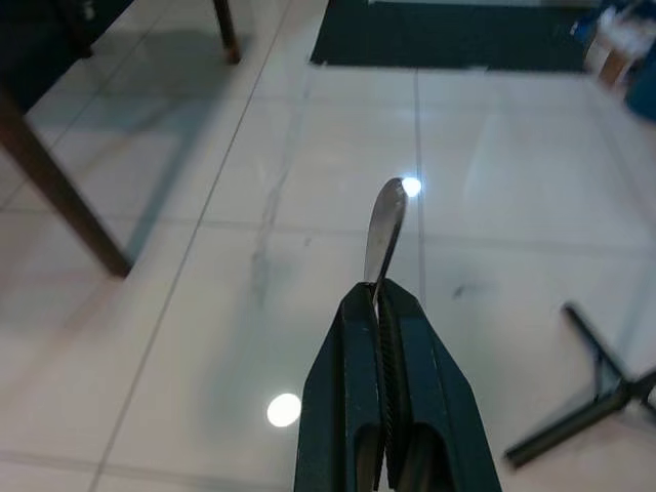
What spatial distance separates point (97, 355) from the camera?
32.49 inches

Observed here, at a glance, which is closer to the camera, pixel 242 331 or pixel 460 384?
pixel 460 384

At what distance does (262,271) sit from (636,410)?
74.7 cm

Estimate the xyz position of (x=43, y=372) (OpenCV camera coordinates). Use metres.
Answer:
(-0.564, 0.259, 0.811)

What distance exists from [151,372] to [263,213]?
438 mm

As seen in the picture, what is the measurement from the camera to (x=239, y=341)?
0.829 m

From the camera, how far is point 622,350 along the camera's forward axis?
775 mm

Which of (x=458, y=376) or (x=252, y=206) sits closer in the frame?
(x=458, y=376)

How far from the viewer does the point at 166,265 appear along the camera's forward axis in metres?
0.946

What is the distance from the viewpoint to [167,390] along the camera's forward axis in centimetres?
77.9

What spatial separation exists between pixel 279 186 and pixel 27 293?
62.8 centimetres

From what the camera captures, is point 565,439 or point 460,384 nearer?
point 460,384

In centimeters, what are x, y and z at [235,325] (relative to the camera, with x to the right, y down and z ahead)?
(-19.3, 17.4, 85.0)

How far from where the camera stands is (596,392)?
29.02 inches

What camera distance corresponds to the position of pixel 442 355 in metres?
0.079

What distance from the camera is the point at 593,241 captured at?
3.028 feet

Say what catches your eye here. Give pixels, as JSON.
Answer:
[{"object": "metal utensil", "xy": [385, 231]}]

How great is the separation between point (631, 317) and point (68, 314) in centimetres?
116.3
